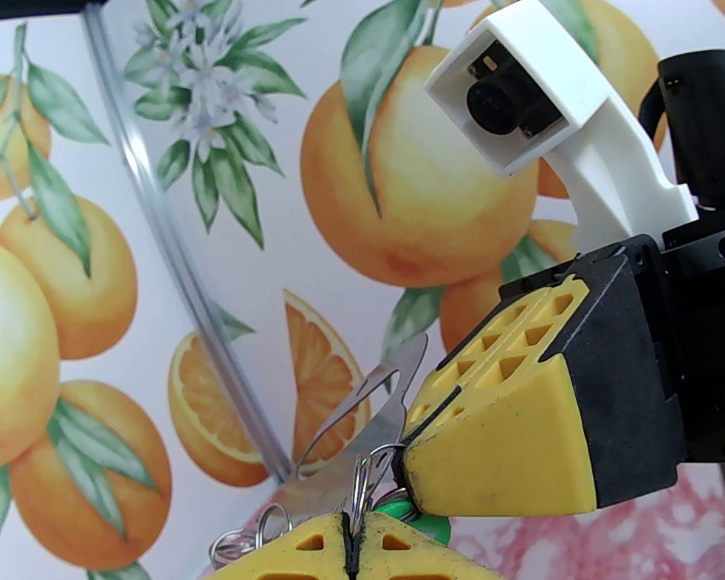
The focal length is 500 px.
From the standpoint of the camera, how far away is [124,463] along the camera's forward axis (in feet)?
2.016

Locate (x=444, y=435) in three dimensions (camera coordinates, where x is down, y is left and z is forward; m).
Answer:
(0.029, -0.016, 0.095)

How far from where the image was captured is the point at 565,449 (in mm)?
87

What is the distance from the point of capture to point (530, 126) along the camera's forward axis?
0.432ft

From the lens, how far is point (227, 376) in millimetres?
813

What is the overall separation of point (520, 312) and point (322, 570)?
9.0 cm

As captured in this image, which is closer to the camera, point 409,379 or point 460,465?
point 460,465

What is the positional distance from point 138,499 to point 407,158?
59.4cm

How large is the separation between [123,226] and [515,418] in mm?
751

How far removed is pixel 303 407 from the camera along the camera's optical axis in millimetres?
804

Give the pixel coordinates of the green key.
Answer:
(435, 527)

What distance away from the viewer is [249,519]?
0.780 m

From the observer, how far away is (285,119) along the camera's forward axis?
634 mm

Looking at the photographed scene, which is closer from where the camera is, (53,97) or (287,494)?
(53,97)

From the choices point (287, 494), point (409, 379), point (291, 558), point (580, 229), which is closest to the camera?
point (291, 558)

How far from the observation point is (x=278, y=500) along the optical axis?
31.00 inches

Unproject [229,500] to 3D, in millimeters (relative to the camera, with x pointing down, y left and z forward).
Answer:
(350, 219, 754)

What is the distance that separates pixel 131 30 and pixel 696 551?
1052mm
